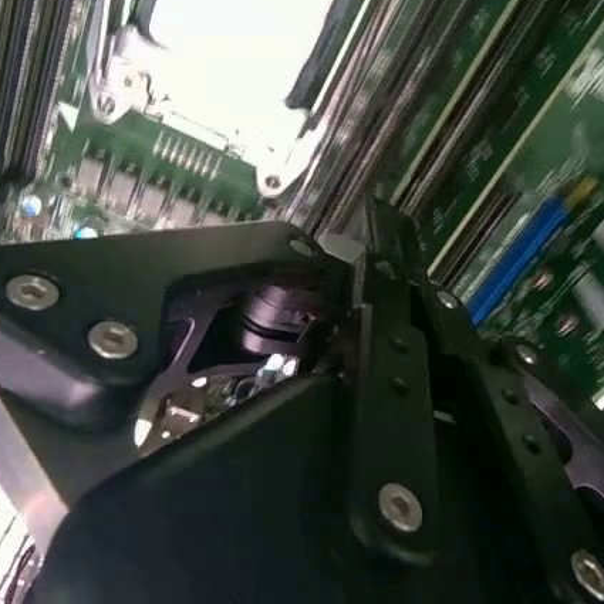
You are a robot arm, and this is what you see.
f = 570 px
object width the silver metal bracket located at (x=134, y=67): 17 millimeters.
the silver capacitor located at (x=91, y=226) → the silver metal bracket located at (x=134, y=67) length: 60 millimeters.
